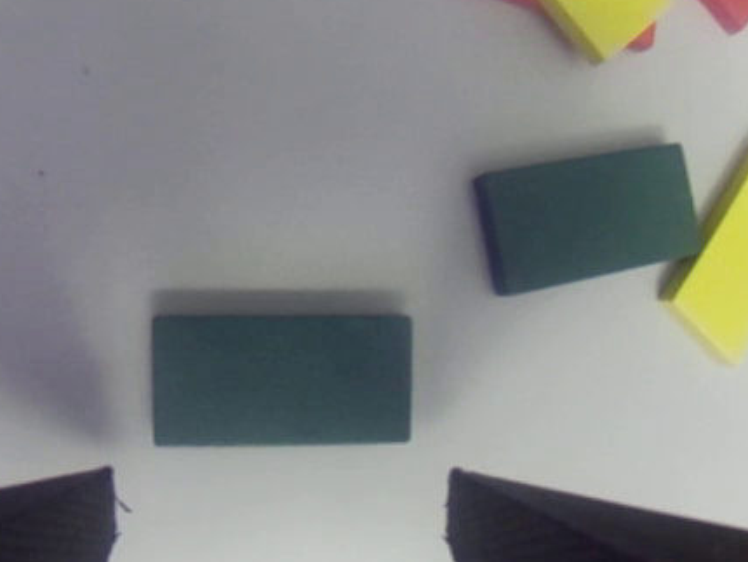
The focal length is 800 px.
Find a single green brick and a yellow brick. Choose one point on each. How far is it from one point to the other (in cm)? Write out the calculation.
Single green brick: at (282, 378), depth ≈ 12.6 cm
Yellow brick: at (743, 249), depth ≈ 13.6 cm
Gap in the image plane ≈ 9.1 cm
Depth gap = 13.6 - 12.6 = 1.0 cm
Distance = sqrt(gap in the image plane^2 + depth gap^2) = sqrt(9.1^2 + 1.0^2) = 9.2 cm
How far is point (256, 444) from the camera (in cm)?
12.6
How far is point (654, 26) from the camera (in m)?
0.14
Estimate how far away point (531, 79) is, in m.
0.14
